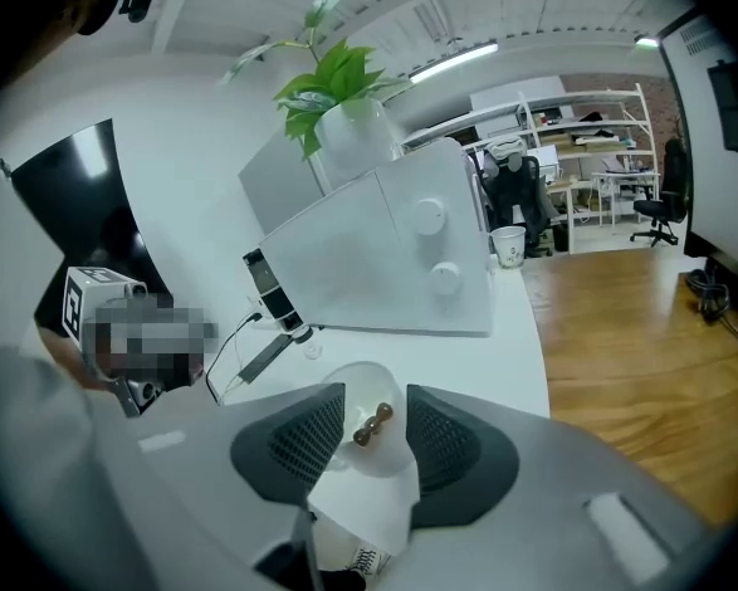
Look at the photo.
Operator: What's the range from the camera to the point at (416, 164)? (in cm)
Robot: Somewhere near 17.4 cm.
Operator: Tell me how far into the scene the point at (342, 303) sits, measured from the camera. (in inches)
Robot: Somewhere near 14.8 in.
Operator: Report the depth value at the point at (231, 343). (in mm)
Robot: 642 mm or so.
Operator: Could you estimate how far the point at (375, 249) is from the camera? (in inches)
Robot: Close to 10.4 in.
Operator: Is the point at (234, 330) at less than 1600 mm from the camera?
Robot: Yep.
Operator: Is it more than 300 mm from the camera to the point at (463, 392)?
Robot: Nope.
